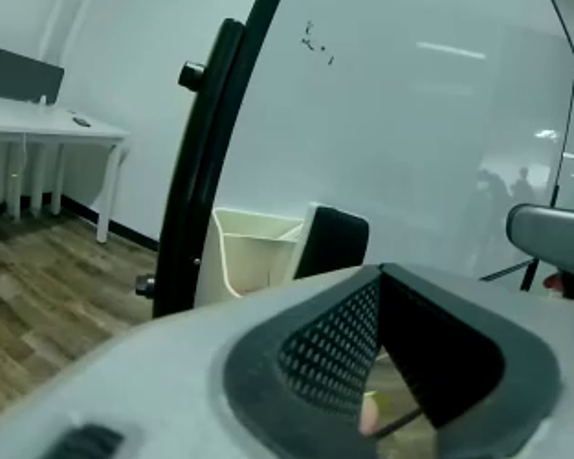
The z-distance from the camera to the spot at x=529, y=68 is 16.6 inches.
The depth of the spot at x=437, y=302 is 3.2 inches.
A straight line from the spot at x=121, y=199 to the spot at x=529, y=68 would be 91.4 inches long.
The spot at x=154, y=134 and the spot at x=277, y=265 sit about 72.1 inches from each other.
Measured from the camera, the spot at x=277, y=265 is 10.5 inches away.
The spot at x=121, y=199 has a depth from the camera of 76.7 inches.
